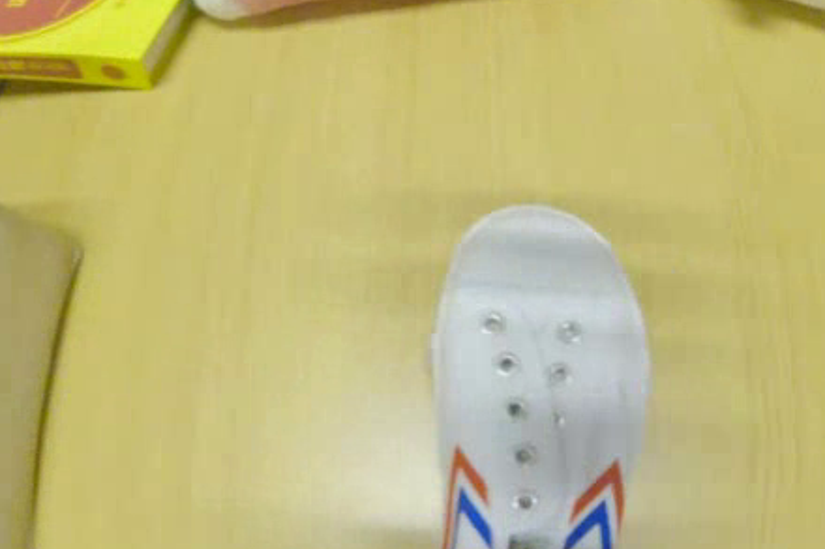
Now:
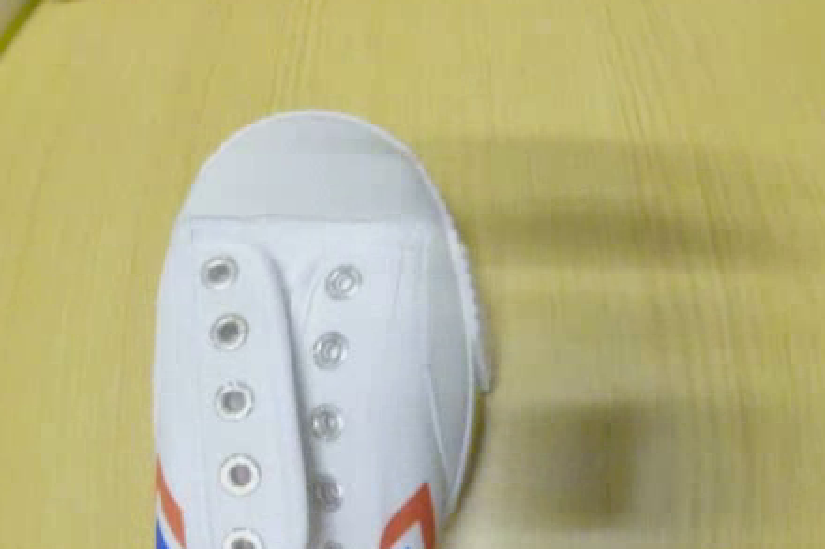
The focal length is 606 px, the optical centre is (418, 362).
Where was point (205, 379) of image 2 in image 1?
[490, 400]
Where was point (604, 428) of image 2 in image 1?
[704, 441]
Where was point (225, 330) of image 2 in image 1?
[503, 364]
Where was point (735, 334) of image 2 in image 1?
[794, 369]
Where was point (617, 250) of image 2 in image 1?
[722, 308]
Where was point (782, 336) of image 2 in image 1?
[824, 371]
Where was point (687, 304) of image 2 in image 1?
[765, 347]
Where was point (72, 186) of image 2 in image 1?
[285, 218]
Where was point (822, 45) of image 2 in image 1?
out of view
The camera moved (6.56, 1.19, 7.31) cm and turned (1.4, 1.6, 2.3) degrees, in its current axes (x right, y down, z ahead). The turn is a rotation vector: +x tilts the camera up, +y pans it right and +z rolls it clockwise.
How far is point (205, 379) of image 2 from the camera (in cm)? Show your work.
Same point in image 1: (490, 400)
Lens distortion: too large to triangulate
Depth by eye ≈ 13.5 cm
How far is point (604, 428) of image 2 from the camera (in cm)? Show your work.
Same point in image 1: (704, 441)
Lens distortion: too large to triangulate
Depth by eye ≈ 16.0 cm
